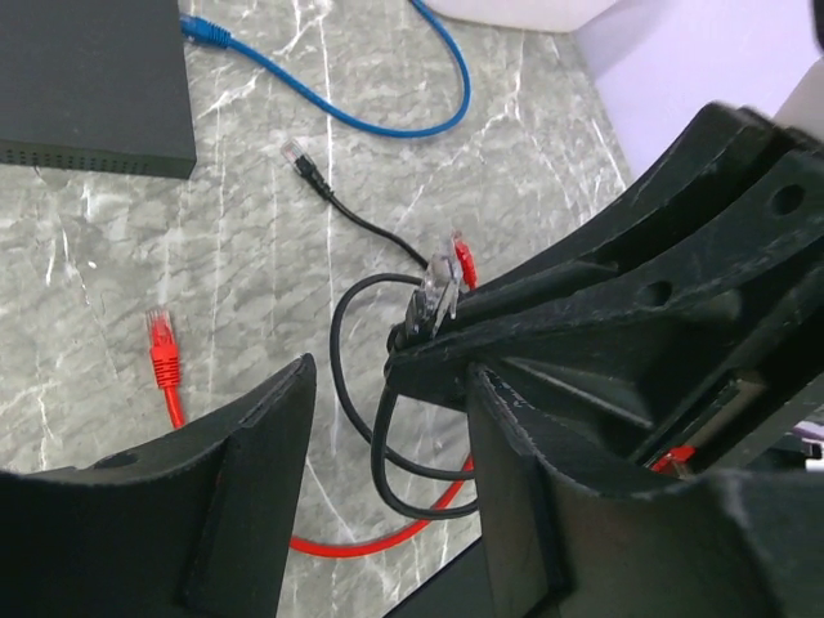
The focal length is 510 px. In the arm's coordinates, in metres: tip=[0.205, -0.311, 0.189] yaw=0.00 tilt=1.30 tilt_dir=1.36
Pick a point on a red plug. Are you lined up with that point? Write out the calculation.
Red plug: at (164, 348)
Going straight down, the gripper lands at: (390, 372)
Offset right in the image ≈ -0.037 m
Offset up in the image ≈ 0.037 m
Image right, in the arm's axes = (cos(yaw), sin(yaw)) = (cos(0.00), sin(0.00)) = (1.000, 0.000)
Image up, in the arm's axes = (-sin(yaw), cos(yaw)) = (0.000, 1.000)
Move = offset right × image right + offset up × image up = -0.037 × (1.000, 0.000) + 0.037 × (0.000, 1.000) = (-0.037, 0.037) m
New position = tip + move = (0.205, -0.311) + (-0.037, 0.037) = (0.168, -0.274) m
Length of the move = √((-0.037)² + 0.037²) = 0.052 m
Lined up (within 0.02 m)? 0.052 ≥ 0.02, so no
